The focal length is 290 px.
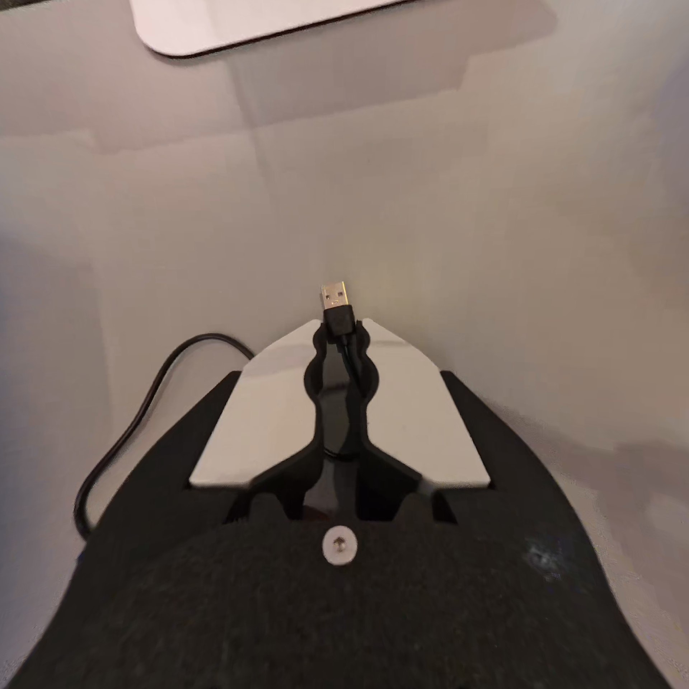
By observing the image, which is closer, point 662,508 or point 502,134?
point 662,508

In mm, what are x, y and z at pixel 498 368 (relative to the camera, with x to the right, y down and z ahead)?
(75, 11, 141)

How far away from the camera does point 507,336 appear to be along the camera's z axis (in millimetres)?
144

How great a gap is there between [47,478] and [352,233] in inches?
7.49

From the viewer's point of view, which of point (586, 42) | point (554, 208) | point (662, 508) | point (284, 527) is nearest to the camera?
point (284, 527)

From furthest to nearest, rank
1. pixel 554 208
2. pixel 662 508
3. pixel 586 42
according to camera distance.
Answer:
pixel 586 42 → pixel 554 208 → pixel 662 508

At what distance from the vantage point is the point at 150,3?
184mm

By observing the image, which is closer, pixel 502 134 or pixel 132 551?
pixel 132 551

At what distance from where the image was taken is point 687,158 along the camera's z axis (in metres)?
0.161

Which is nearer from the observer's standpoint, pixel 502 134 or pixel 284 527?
pixel 284 527

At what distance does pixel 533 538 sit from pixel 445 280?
0.394 feet

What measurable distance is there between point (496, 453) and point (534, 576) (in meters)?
0.026

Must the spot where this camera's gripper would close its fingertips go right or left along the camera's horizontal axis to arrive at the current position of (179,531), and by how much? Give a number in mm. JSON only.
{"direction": "left", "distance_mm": 30}

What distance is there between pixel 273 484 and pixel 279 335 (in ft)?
0.300

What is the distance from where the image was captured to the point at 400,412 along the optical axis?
0.079 metres

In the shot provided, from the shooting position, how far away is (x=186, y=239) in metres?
0.158

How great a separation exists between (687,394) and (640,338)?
32 mm

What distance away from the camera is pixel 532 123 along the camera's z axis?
16.7 centimetres

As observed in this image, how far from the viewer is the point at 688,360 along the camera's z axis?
140mm

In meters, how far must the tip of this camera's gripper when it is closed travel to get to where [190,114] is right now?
0.160

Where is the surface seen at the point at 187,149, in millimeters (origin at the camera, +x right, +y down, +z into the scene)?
(-91, -114, 168)

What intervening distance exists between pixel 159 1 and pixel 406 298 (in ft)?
0.812

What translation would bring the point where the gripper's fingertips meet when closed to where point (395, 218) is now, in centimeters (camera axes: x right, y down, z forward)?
(2.9, -5.9, 1.4)

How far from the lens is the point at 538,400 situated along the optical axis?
13.8 cm

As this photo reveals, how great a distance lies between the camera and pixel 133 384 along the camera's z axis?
14.4 cm

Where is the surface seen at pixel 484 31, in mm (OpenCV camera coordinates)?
(88, -195, 180)

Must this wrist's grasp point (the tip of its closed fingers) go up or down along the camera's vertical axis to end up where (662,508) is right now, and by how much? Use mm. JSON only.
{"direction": "down", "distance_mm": 82}
